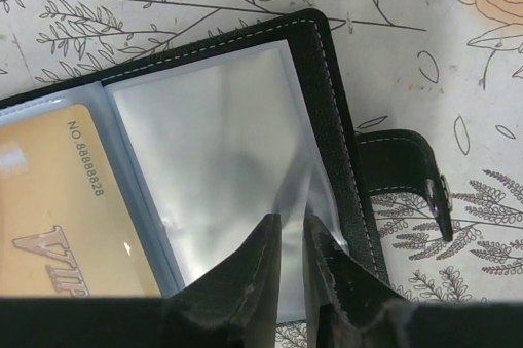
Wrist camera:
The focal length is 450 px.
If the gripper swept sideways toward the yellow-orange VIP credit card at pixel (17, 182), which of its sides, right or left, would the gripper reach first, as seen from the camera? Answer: right
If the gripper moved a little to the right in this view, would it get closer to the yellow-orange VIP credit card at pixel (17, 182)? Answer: no
